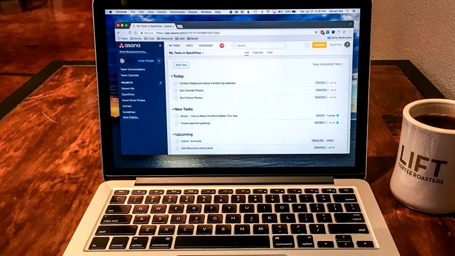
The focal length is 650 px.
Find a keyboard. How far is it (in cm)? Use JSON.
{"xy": [232, 220], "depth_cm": 64.0}
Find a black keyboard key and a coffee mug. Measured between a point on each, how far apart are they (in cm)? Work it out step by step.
Black keyboard key: at (222, 241), depth ≈ 61.5 cm
Coffee mug: at (444, 156), depth ≈ 63.3 cm
Difference across the image ≈ 23.1 cm
Depth difference = 63.3 − 61.5 = 1.8 cm
Straight-line distance = √(difference across the image² + depth difference²) = √(23.1² + 1.8²) = 23.2 cm
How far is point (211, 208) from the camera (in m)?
0.653
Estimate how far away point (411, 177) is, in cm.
66.3
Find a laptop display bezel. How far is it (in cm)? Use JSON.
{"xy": [230, 4], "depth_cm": 67.3}
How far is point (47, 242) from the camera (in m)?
0.639
